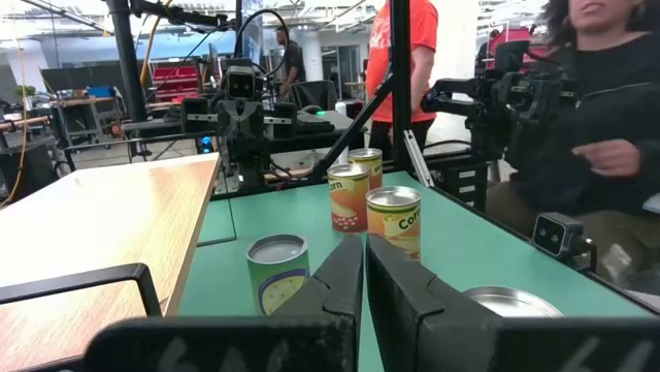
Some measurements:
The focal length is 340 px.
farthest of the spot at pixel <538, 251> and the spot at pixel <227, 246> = spot at pixel <227, 246>
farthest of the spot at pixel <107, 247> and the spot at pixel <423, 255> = spot at pixel <423, 255>
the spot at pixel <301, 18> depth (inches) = 148
